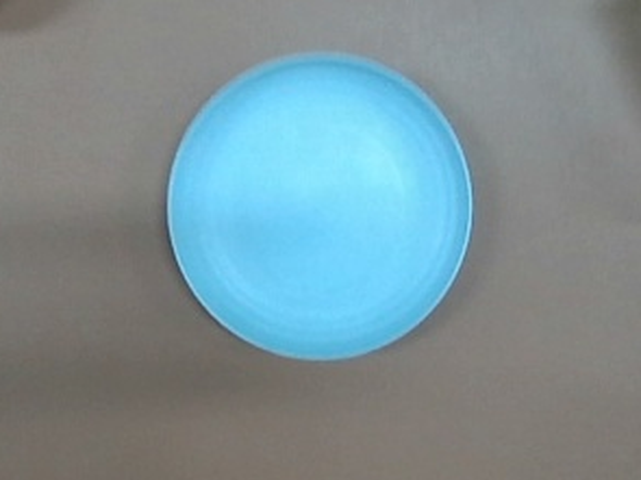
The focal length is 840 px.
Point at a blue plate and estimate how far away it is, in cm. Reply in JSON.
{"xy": [320, 196], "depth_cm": 57.1}
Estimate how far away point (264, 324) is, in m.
0.587
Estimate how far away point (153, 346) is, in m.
0.599
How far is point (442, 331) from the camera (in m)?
0.591
